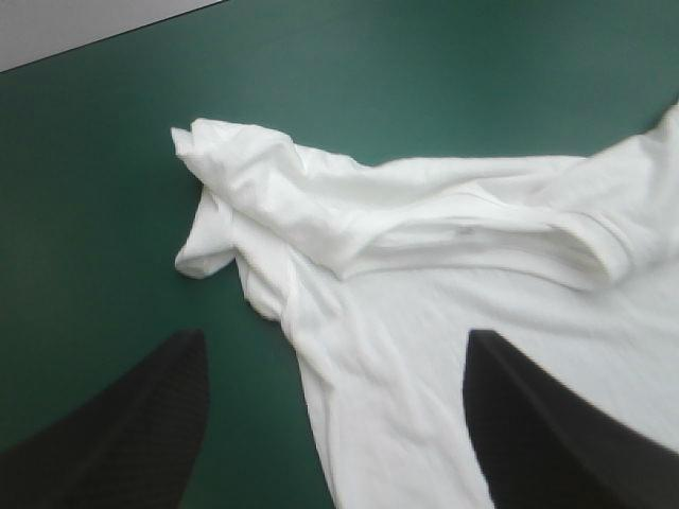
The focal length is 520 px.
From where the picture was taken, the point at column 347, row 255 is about 347 mm away.
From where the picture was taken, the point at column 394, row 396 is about 342 mm away.
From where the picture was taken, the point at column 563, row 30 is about 430 mm away.
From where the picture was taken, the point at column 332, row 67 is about 420 mm away.
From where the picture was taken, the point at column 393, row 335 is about 352 mm away.
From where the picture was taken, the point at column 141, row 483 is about 84 mm away.
